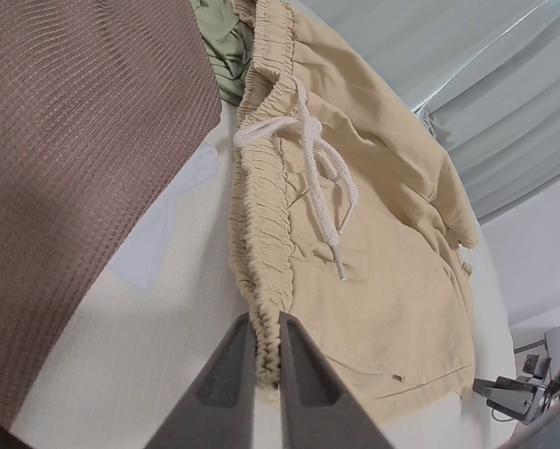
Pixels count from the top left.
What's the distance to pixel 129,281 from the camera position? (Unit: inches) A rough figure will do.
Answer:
It's 3 in away.
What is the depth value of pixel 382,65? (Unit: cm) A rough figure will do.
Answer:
I'd estimate 96 cm.
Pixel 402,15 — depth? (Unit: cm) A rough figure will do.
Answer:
Estimated at 73 cm.
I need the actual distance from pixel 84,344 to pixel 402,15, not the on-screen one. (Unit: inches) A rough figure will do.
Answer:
Roughly 51 in in a straight line.
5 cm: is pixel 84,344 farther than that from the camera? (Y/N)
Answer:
Y
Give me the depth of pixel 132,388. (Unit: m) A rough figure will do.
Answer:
Approximately 0.07 m.
